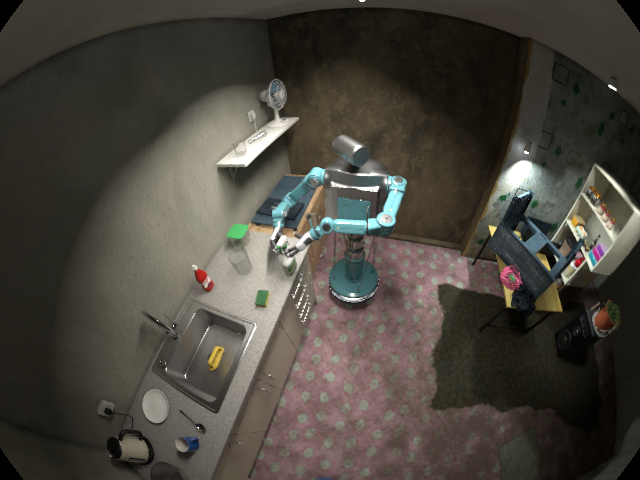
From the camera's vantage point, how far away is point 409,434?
1248mm

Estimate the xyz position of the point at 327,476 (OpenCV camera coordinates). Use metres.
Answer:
(0.057, 1.784, 1.074)

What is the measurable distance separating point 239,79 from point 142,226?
1.20 metres

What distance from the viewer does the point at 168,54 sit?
28.00 inches

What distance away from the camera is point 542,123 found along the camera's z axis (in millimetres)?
1060

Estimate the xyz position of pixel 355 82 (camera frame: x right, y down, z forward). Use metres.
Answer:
(0.295, -1.311, 1.588)

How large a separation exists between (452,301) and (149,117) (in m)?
2.77

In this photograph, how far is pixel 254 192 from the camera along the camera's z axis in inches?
73.09

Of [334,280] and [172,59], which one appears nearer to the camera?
[172,59]

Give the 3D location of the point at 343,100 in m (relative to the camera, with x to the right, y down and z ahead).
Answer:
(0.204, -1.212, 1.739)

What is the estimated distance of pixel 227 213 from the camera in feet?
5.11

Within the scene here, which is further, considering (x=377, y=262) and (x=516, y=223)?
(x=377, y=262)

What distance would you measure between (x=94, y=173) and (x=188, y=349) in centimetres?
107.6

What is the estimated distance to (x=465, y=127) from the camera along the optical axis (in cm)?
153.8

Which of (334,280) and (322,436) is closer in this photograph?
(322,436)

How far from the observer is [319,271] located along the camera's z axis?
2.45 meters

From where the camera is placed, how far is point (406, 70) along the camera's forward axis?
4.533 ft

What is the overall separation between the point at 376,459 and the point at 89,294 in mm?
2087

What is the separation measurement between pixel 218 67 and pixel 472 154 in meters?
2.15

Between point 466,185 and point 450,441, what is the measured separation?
233.9 cm

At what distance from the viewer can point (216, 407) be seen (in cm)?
81.1
